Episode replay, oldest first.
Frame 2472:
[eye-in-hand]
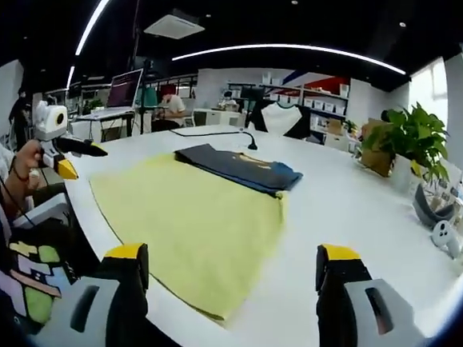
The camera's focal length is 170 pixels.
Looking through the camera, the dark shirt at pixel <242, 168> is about 16.7 in away.
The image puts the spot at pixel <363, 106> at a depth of 137.4 in.
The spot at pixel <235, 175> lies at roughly 15.0 in from the camera.
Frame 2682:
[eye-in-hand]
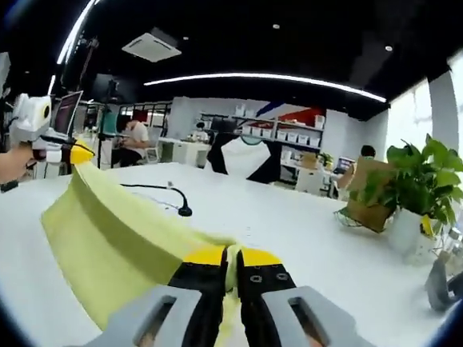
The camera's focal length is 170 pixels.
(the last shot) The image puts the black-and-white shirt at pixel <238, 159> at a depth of 41.4 in.
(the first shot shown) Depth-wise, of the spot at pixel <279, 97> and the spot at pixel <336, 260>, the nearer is the spot at pixel <336, 260>.
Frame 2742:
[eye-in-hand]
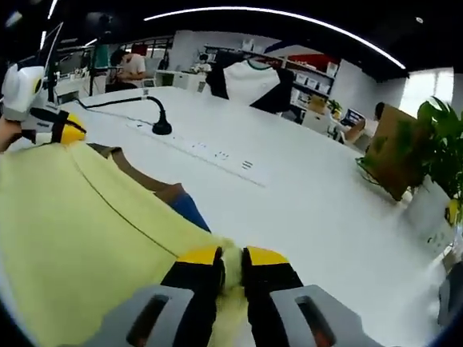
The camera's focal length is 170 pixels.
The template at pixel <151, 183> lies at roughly 6.6 in from the camera.
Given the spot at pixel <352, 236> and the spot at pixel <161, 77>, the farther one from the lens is the spot at pixel <161, 77>.
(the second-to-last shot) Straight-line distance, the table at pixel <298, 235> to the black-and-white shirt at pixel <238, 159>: 28.4 in.
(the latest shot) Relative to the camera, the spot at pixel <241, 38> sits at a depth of 157.5 in.
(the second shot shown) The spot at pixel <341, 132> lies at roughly 160.6 in from the camera.
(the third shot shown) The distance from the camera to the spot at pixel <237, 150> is 11.6 in.
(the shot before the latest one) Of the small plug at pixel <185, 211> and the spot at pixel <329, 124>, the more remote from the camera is the spot at pixel <329, 124>.
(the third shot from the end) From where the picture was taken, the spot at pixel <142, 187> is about 11.4 in away.
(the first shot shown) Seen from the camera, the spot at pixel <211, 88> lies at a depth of 230.2 in.
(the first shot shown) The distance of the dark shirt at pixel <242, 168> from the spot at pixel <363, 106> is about 206.3 in.
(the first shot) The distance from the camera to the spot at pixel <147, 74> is 65.6 in.
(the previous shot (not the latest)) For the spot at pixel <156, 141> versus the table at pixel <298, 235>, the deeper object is the spot at pixel <156, 141>.
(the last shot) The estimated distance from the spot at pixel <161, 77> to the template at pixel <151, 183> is 149.6 in.
